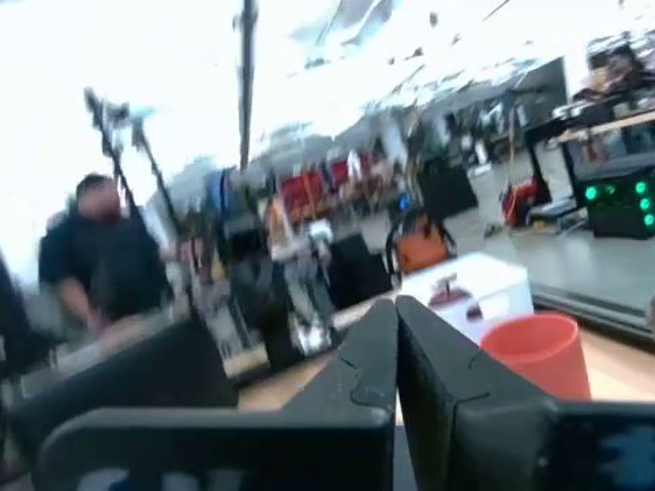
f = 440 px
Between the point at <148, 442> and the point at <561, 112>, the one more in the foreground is the point at <148, 442>.
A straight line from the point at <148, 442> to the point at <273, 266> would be 59 cm long.
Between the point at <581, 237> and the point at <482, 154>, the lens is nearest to the point at <581, 237>.
